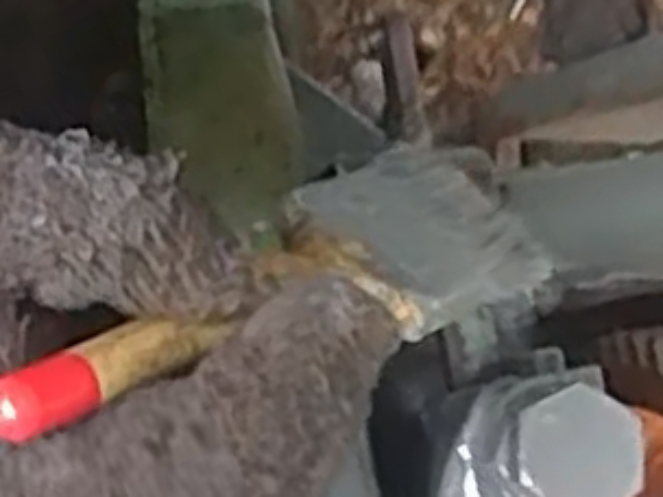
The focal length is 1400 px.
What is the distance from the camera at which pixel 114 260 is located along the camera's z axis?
0.238m

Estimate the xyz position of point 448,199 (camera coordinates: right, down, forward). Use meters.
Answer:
(0.029, -0.013, 0.361)

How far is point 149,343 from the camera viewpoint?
9.52 inches

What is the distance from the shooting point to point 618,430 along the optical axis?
1.319 ft

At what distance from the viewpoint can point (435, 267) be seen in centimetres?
35.1

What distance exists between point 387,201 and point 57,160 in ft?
0.439

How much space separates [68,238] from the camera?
23.7 cm

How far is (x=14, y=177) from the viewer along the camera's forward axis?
0.237m

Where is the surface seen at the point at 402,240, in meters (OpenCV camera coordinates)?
(0.018, -0.002, 0.354)

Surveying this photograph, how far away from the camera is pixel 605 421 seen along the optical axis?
0.403 meters

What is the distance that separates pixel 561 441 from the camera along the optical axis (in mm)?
405

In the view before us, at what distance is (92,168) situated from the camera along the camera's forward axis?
0.785 feet

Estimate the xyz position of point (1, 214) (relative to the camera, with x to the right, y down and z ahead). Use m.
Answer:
(-0.056, -0.006, 0.235)
